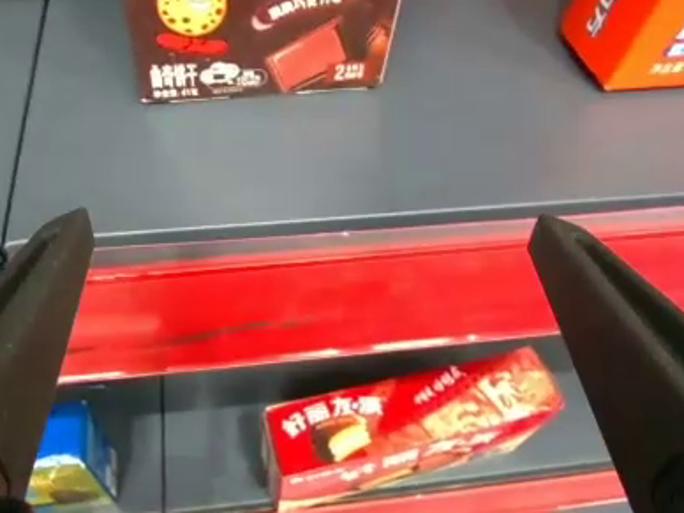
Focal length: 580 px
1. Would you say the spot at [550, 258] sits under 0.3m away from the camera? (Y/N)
Y.
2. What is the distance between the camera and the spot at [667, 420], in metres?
About 0.088m.
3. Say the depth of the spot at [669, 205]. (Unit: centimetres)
About 21.0cm.
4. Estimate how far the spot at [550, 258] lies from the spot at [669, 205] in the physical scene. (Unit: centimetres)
About 11.4cm.
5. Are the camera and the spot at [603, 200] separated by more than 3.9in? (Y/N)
Y.
